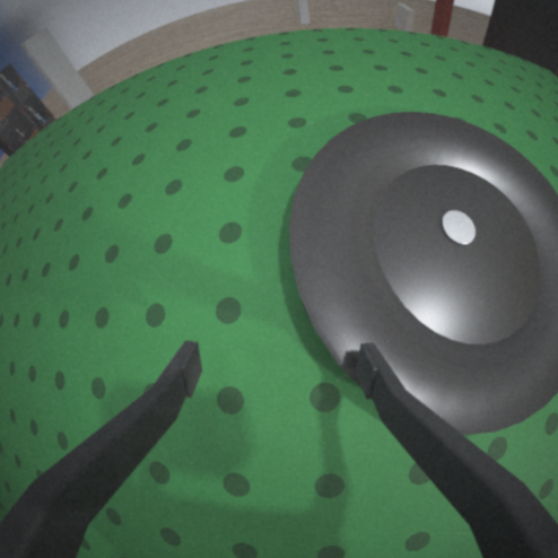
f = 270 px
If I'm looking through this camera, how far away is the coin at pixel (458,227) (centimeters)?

12.7cm

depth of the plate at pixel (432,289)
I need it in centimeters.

12.1cm

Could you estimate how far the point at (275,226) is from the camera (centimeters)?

15.2cm

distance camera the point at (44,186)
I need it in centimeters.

23.4cm

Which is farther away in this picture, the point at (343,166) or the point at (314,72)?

the point at (314,72)

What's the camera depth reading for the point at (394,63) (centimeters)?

20.3cm

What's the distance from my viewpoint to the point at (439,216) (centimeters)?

13.4cm

